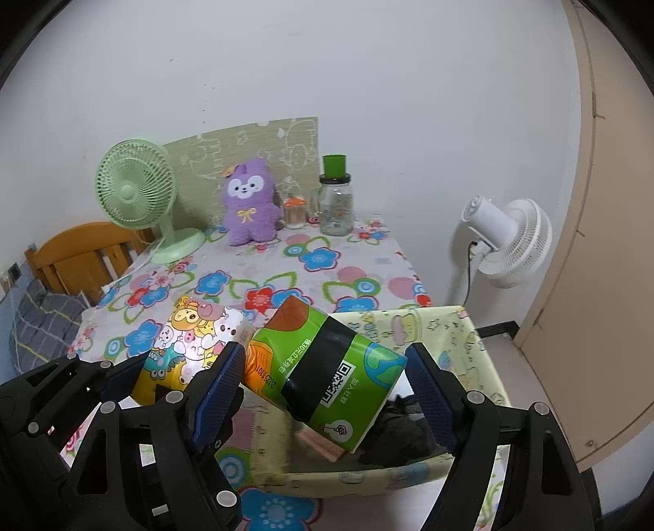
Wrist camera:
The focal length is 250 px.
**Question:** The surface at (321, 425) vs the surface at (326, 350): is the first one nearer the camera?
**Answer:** Yes.

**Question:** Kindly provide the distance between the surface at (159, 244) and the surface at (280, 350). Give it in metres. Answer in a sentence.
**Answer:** The actual distance between the surface at (159, 244) and the surface at (280, 350) is close to 0.609 m.

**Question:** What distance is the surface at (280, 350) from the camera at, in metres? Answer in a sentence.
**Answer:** The surface at (280, 350) appears at a camera distance of 0.115 m.

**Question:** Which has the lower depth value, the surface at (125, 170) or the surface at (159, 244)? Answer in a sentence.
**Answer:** Between the surface at (125, 170) and the surface at (159, 244), the lens is nearest to the surface at (125, 170).

